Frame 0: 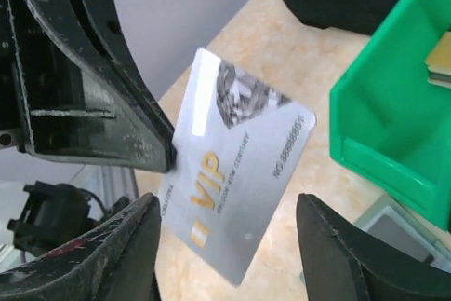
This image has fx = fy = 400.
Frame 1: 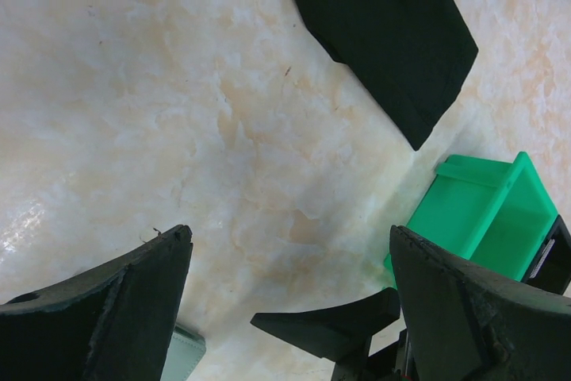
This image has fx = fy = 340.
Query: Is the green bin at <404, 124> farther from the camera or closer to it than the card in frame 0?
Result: Farther
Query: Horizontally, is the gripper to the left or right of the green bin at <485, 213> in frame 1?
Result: Left
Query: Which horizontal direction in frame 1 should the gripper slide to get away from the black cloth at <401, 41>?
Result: Left
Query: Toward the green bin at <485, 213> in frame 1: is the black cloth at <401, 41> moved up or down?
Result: Down
